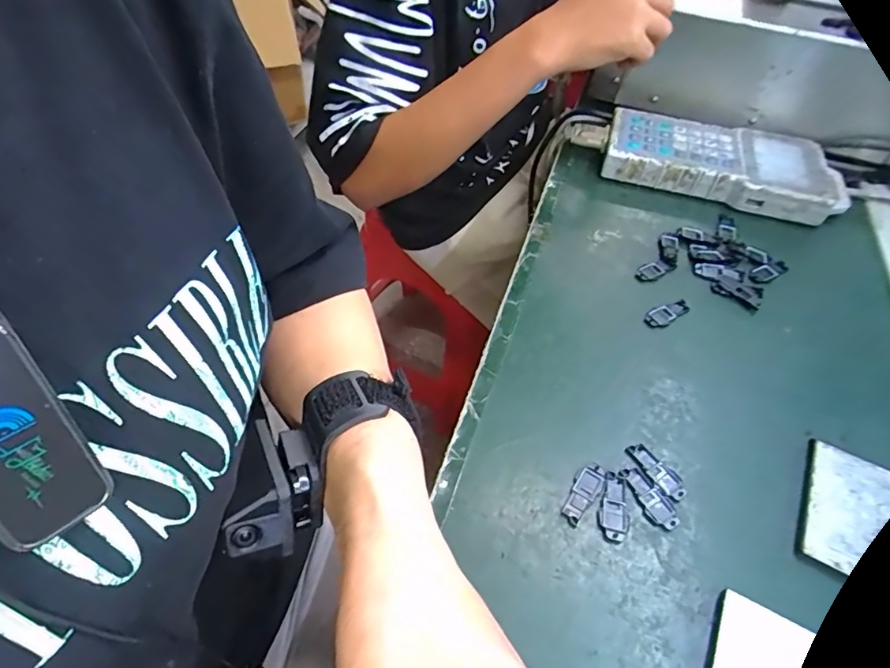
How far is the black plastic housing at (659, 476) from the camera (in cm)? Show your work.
Opposite edges: (631, 445), (684, 498)
Real size ≈ 4.5 cm
Size in the image = sqrt((684 - 631)^2 + (498 - 445)^2) = 75 px
Focal length ≈ 510 px
Depth = focal length * real size / size in the image = 510 * 4.5 / 75 = 30.6 cm
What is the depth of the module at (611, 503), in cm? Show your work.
Opposite edges: (613, 472), (613, 543)
Real size ≈ 4.1 cm
Size in the image = 543 - 472 = 71 px
Depth = focal length * real size / size in the image = 510 * 4.1 / 71 = 29.5 cm
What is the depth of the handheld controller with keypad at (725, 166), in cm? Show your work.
Opposite edges: (607, 139), (847, 191)
Real size ≈ 24.3 cm
Size in the image = sqrt((847 - 607)^2 + (191 - 139)^2) = 246 px
Depth = focal length * real size / size in the image = 510 * 24.3 / 246 = 50.4 cm
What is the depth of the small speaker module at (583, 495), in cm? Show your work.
Opposite edges: (597, 465), (570, 524)
Real size ≈ 3.8 cm
Size in the image = sqrt((597 - 570)^2 + (524 - 465)^2) = 65 px
Depth = focal length * real size / size in the image = 510 * 3.8 / 65 = 29.8 cm
